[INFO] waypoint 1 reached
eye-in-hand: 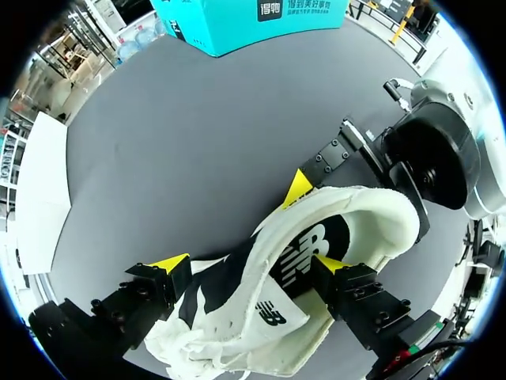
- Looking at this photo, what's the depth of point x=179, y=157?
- From the look of it, point x=179, y=157 is 18.9 centimeters from the camera.
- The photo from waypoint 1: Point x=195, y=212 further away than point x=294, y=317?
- yes
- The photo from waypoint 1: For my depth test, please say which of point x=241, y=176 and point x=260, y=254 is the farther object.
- Of point x=241, y=176 and point x=260, y=254, the more remote from the camera is point x=241, y=176.
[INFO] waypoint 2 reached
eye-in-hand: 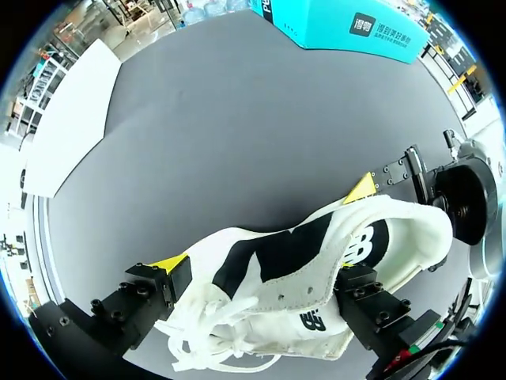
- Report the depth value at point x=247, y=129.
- From the look of it, point x=247, y=129 is 18.9 centimeters from the camera.
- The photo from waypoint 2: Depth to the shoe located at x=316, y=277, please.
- The shoe located at x=316, y=277 appears at a camera distance of 7.2 centimeters.
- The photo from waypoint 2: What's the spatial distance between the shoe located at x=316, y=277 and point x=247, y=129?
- A straight line from the shoe located at x=316, y=277 to point x=247, y=129 would be 17.1 centimeters long.
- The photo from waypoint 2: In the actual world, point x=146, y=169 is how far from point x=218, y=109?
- Taking depth into account, point x=146, y=169 and point x=218, y=109 are 12.7 centimeters apart.
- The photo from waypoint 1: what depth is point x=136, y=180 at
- The range from the camera to point x=136, y=180 is 18.8 centimeters.
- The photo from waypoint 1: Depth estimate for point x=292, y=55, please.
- Relative to the camera, point x=292, y=55 sits at a depth of 21.1 centimeters.
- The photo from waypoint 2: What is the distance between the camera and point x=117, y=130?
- Looking through the camera, point x=117, y=130 is about 21.5 centimeters away.
